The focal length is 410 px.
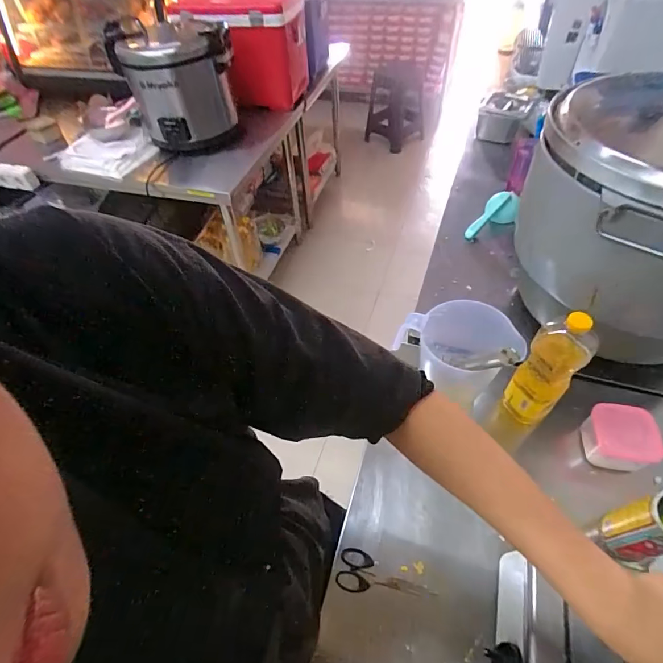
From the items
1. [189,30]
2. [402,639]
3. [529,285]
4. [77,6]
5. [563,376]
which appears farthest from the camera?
[77,6]

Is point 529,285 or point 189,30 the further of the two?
point 189,30

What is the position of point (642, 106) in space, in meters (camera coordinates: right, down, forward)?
(0.642, -0.465, 0.836)

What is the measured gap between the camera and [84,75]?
1.785m

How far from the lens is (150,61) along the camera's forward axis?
4.317 feet

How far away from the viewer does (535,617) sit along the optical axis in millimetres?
528

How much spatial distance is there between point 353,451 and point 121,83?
1866 millimetres

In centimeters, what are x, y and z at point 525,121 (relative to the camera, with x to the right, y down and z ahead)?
(70.8, -76.4, 147.8)

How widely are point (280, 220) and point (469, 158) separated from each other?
1076 mm

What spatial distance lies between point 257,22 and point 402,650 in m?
1.875

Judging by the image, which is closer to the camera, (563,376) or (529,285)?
(563,376)

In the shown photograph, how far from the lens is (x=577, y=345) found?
614 mm

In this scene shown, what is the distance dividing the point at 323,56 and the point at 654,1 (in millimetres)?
1415

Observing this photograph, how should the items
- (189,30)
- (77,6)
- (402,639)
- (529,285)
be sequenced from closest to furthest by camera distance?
1. (402,639)
2. (529,285)
3. (189,30)
4. (77,6)

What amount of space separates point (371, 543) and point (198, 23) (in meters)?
1.703

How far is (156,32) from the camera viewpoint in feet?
4.854

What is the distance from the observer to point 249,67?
1628 mm

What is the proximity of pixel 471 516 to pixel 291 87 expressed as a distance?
5.902 feet

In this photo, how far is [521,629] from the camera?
0.528 meters

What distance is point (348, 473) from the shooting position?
1.091 metres

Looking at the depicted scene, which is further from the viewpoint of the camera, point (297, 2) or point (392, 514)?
point (297, 2)

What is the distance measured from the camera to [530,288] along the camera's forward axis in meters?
1.008

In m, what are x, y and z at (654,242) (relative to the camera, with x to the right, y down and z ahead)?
(0.442, -0.122, 0.554)
